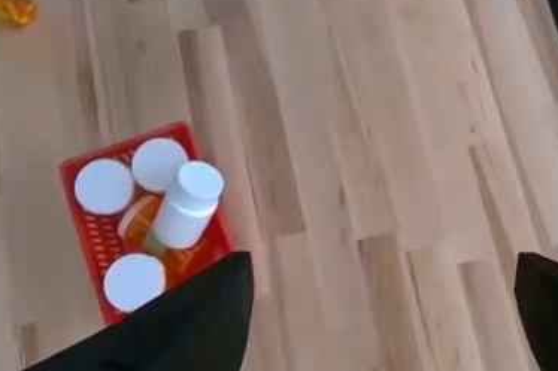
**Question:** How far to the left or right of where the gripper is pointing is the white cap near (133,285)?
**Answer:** Left 6.9 inches.

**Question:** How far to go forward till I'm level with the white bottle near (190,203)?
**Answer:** 9.7 inches.

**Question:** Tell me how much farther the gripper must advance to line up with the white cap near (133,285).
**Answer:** 8.9 inches.

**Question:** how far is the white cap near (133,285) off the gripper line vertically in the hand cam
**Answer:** Down 5.8 inches.

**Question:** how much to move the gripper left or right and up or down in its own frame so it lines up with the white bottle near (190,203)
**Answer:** Left 5.1 inches / down 3.4 inches.

